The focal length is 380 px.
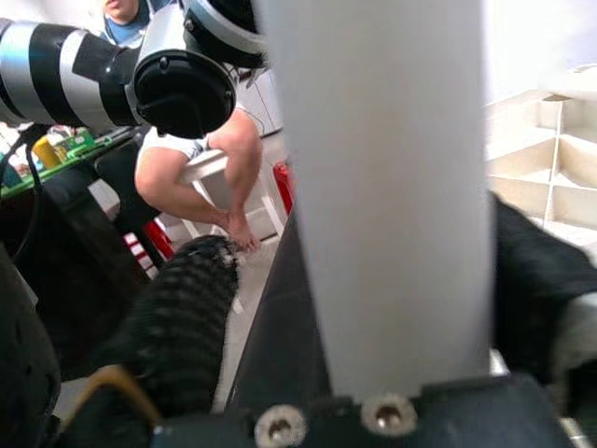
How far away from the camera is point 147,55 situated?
0.24m

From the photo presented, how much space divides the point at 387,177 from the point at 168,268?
5.2cm

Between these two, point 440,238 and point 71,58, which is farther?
point 71,58

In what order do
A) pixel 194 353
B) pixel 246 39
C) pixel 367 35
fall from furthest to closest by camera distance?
pixel 246 39
pixel 194 353
pixel 367 35

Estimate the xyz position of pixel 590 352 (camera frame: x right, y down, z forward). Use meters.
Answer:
(0.047, 0.021, 0.060)

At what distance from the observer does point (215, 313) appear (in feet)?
0.27

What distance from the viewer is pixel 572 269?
0.215 feet

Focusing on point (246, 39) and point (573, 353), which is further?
point (246, 39)

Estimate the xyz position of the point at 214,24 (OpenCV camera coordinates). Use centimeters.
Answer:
(-5.0, -11.5, 22.2)

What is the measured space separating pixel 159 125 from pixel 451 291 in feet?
0.83

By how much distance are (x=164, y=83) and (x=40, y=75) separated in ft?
0.38

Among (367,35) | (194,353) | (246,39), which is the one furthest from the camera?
(246,39)

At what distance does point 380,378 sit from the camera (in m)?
0.08

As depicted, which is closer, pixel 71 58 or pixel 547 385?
pixel 547 385

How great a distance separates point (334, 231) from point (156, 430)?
42 mm

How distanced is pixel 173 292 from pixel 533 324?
69 millimetres

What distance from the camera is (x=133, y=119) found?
0.30 metres

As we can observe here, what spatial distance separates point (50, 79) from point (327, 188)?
30.5cm

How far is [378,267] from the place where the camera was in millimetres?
66

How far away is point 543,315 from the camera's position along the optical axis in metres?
0.07

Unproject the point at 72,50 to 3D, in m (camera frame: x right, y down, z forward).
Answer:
(-0.168, -0.125, 0.280)

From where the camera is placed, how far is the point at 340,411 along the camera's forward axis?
5.9 cm

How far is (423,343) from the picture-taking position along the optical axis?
0.07 m
